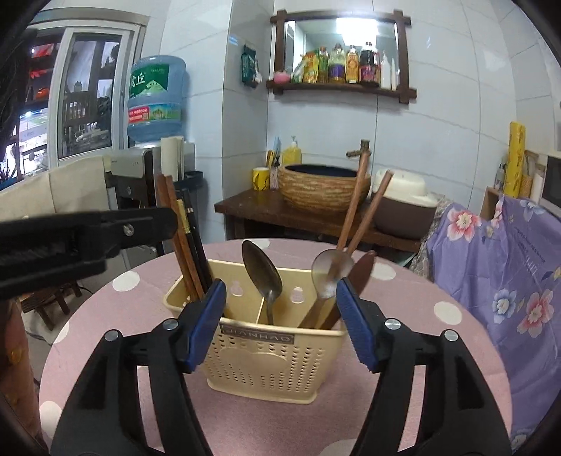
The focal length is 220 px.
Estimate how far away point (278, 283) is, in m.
0.169
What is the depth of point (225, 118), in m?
0.796
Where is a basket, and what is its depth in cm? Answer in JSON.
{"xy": [283, 363], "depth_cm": 14.8}
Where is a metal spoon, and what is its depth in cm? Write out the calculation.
Pixel: (262, 271)
Edges: (254, 284), (279, 274)
Span in pixels = √((279 - 254)² + (284 - 274)²) = 27 px
Actual span ≈ 2.2 cm
Distance from the camera = focal length × actual span / span in pixels = 220 × 2.2 / 27 = 17.9 cm
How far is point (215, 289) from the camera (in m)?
0.104
